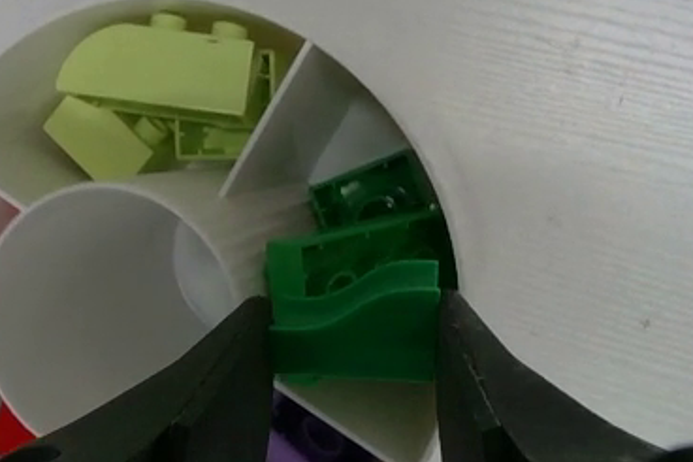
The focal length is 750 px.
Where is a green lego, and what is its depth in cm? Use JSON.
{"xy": [100, 142], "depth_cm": 20.2}
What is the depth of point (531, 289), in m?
0.26
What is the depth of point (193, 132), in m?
0.20
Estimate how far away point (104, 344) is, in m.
0.19
